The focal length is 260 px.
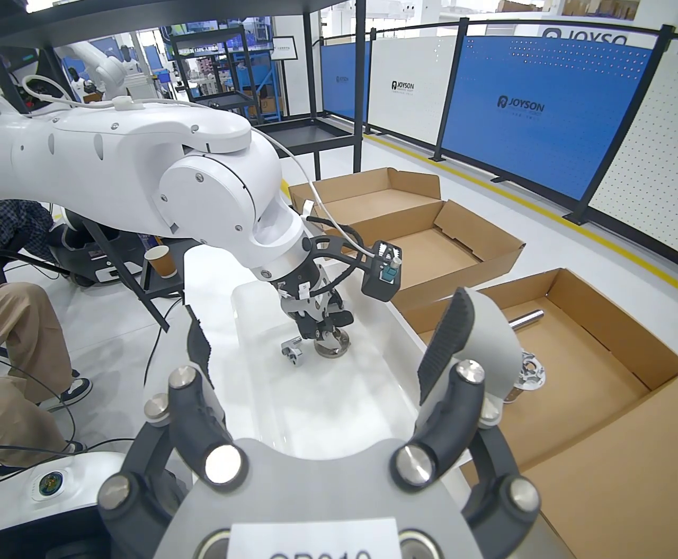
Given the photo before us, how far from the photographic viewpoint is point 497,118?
1786mm

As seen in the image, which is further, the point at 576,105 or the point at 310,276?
the point at 576,105

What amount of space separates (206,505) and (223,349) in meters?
0.363

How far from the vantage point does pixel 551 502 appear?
0.183m

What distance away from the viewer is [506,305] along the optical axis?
417 millimetres

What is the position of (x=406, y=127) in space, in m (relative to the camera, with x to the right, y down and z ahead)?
(0.764, -1.493, 2.507)

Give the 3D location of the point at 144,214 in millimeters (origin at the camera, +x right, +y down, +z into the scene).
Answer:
(-158, -52, 212)

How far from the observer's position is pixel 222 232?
0.222 m

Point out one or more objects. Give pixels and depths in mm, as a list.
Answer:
- tray (329,408): 317 mm
- paper cup (158,263): 835 mm
- small metal block (292,352): 365 mm

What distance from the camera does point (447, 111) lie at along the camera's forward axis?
2088 mm

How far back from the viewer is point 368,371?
34.7 centimetres

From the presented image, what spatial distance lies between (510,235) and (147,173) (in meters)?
0.539

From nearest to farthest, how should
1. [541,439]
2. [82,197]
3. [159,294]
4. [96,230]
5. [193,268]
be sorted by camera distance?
[82,197] → [541,439] → [193,268] → [96,230] → [159,294]

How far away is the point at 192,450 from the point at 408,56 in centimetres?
305.8

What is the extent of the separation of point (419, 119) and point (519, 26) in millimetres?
964

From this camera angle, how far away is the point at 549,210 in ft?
5.295

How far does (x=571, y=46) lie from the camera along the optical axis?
50.25 inches

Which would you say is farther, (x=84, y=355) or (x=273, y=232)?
(x=84, y=355)
